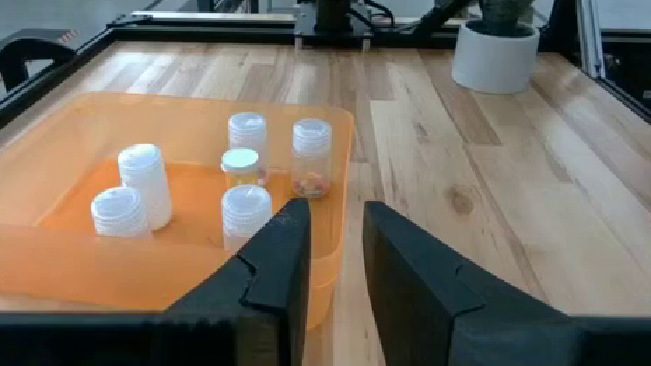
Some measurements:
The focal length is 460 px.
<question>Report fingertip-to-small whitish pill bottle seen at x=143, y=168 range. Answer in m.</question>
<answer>0.249</answer>
